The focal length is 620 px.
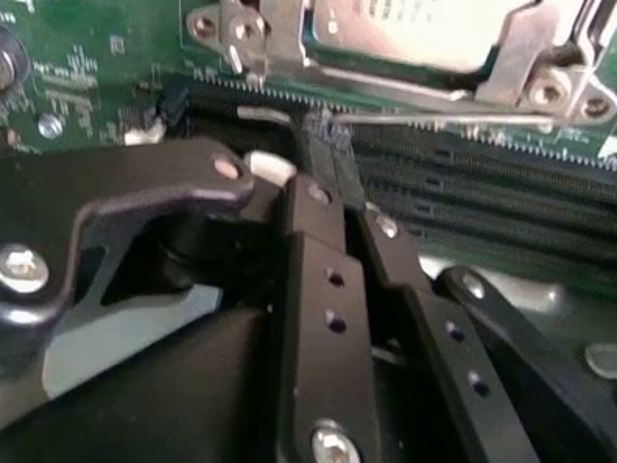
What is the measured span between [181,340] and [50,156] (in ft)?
0.116

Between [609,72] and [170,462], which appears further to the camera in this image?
[609,72]

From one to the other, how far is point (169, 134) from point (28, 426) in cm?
11.4

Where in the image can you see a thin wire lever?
(408, 119)

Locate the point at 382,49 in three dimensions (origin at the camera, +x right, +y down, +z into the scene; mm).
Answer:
(16, -40, 134)

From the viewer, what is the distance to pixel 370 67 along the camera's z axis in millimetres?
143

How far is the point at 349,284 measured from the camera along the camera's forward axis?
3.75 inches

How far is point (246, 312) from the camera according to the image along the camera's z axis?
0.089 metres

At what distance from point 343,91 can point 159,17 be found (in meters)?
0.050

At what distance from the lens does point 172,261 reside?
0.349 feet

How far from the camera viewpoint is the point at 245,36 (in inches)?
5.62

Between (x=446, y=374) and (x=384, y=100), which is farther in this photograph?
(x=384, y=100)

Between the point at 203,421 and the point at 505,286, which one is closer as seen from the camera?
the point at 203,421

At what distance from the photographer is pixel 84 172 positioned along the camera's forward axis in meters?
0.091

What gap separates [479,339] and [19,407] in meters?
0.068

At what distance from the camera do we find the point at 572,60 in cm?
13.2

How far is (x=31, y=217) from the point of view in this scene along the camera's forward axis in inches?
3.03

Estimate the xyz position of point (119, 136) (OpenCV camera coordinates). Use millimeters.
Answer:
(-58, -29, 185)
